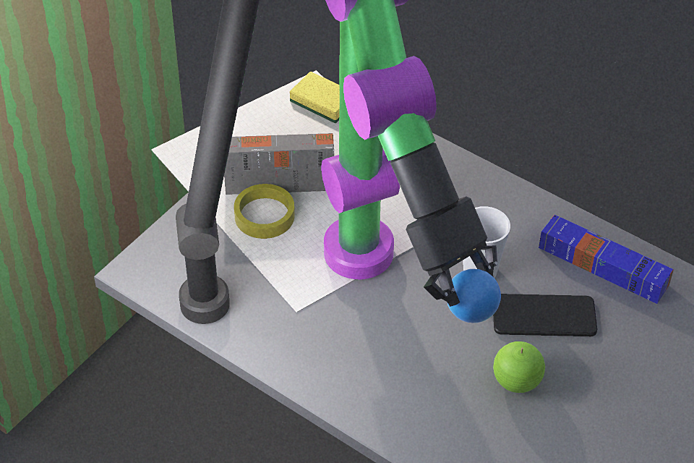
How far back from the lens is the phone at pixel (546,315)?
1. 1.05 metres
2. 2.10 metres
Answer:
2
How far apart are the phone at pixel (546,315) and the box at pixel (606,258) in real space, point to point?
1. 0.13 metres
2. 0.59 metres
3. 0.06 metres
4. 0.28 metres
Answer:
1
So how far away from us is the box at pixel (606,258) in this picture?
1. 3.91 metres
2. 2.13 metres
3. 7.16 metres
Answer:
2
Please tell me the depth of pixel (328,110) as seen from the camera.
1. 4.81 metres
2. 20.05 metres
3. 2.36 metres
4. 9.82 metres
Answer:
3
dist pixel (404,65) to the ball at pixel (476,296)?
1. 0.06 metres
2. 0.14 metres
3. 0.29 metres
4. 0.03 metres
Answer:
3
